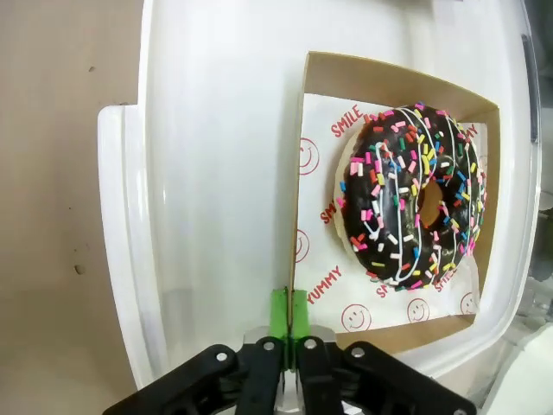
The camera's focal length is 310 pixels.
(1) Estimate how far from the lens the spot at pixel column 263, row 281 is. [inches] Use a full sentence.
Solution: The spot at pixel column 263, row 281 lies at roughly 6.4 inches from the camera.
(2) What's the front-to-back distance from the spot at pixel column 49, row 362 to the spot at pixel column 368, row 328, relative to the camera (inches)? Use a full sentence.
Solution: Subtracting the depth of the spot at pixel column 49, row 362 from that of the spot at pixel column 368, row 328 gives 1.9 inches.
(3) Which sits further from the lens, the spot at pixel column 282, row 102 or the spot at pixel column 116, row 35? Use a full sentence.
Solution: Ranking the spot at pixel column 116, row 35 and the spot at pixel column 282, row 102 by depth, the farther comes out as the spot at pixel column 282, row 102.
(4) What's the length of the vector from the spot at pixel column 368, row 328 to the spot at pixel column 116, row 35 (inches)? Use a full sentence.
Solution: The real-world distance between the spot at pixel column 368, row 328 and the spot at pixel column 116, row 35 is approximately 8.1 inches.
